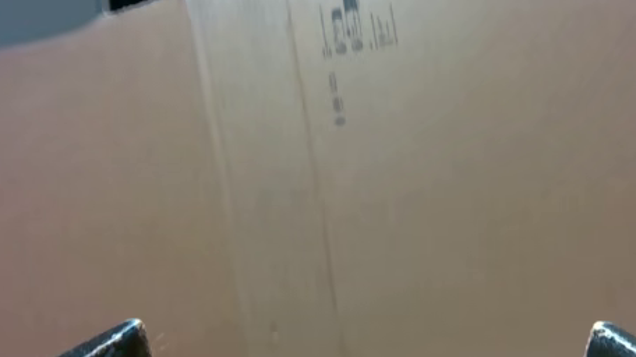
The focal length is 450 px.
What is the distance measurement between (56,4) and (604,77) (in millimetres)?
2186

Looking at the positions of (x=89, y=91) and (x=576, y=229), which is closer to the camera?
(x=576, y=229)

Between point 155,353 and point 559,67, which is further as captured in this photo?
point 155,353

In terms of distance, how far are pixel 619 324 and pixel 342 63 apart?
0.527 m

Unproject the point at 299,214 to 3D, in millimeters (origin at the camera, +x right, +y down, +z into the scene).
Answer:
(-26, 53, 684)

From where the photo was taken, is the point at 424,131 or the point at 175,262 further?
the point at 175,262

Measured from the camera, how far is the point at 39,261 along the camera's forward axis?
81.2cm

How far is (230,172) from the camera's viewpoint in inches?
28.01

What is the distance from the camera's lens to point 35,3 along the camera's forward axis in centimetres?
206.8

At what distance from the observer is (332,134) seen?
66.7 cm

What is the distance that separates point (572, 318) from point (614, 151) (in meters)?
0.234

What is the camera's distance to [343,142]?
66.3cm

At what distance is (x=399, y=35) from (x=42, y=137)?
24.04 inches

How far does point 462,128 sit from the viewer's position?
2.020ft

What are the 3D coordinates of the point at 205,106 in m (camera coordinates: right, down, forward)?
(-0.170, -0.111, 0.719)

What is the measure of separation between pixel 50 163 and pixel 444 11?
0.677m

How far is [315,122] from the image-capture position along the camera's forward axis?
2.208 ft

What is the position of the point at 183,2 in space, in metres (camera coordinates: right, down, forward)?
(-0.206, -0.273, 0.724)

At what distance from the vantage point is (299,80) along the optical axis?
678 millimetres

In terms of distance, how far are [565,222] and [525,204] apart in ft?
0.192

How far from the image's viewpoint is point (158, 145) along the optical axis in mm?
743
